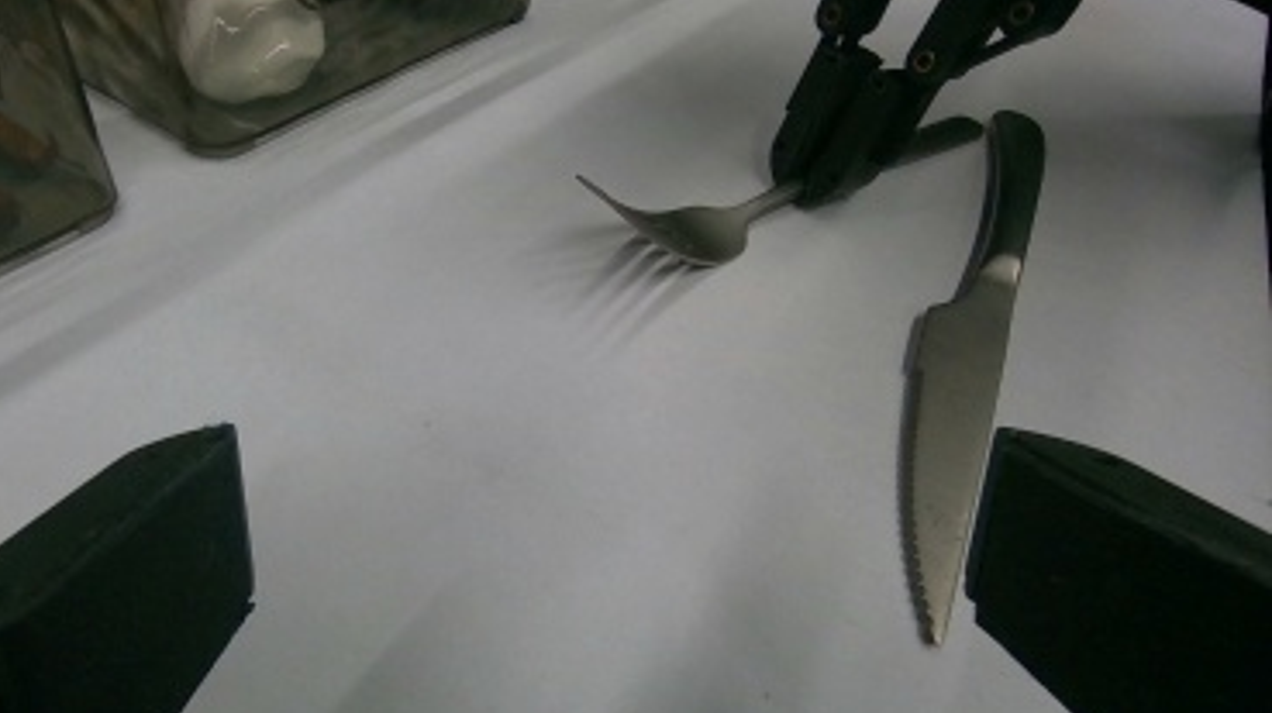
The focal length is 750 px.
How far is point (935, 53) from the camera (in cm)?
18.8
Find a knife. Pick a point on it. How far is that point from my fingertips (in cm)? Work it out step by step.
Where the fingertips would meet: pixel (605, 452), depth ≈ 11.4 cm
Knife: pixel (960, 353), depth ≈ 18.7 cm
Forward = object depth − fingertip depth = 18.7 − 11.4 = 7.3 cm
Right of the fingertips ≈ 9.6 cm
Down from the fingertips ≈ -2.0 cm
Total distance = √(forward² + right² + down²) = √(7.3² + 9.6² + (-2.0)²) = 12.2 cm
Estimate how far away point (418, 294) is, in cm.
18.0
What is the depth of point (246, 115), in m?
0.200
